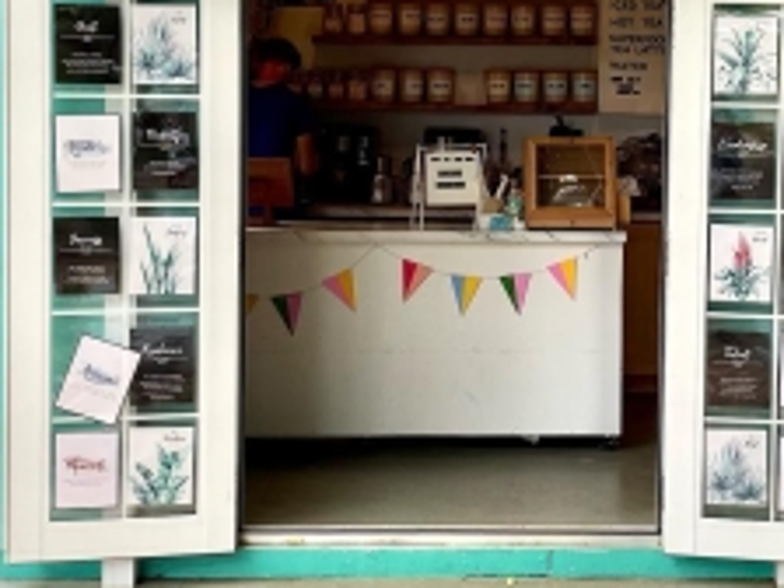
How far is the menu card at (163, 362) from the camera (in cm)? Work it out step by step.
Edges: (163, 323), (163, 410)
Actual size ≈ 30.5 cm
Size in pixels = 410 - 323 = 87 px
Focal length ≈ 1460 px
Depth = focal length * actual size / size in pixels = 1460 * 30.5 / 87 = 511.8 cm
